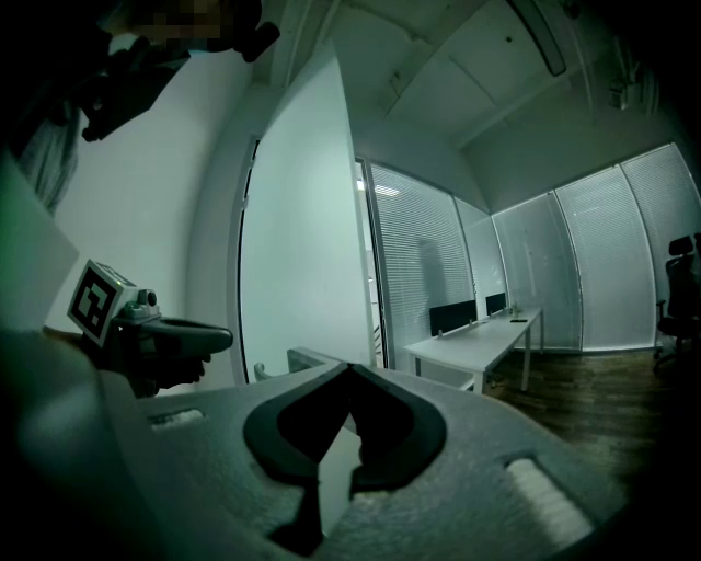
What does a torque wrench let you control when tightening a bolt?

The amount of turning force

From where this photo was taken, how far away is the white desk located at (483, 339), in cm?

96.7 centimetres.

Which one's further back, the spot at (456, 165) or the spot at (376, 271)?

The spot at (456, 165).

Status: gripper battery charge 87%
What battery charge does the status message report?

The gripper battery charge is reported as 87%.

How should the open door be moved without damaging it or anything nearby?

Hold it by its handle and swing it slowly, making sure nobody and nothing is in its path.

Camera-to-spot at (231, 364) range, in cm?

68.2 centimetres.

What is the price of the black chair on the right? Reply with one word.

Unknown

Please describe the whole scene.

This is a dim, green-tinted, wide-angle view of an office-like room with a tall open door and panels covered by blinds. A long white table stands on a dark wooden floor, with a black chair off to the right. A gripper fills the bottom of the view, and a device with a black-and-white square marker is on the left.

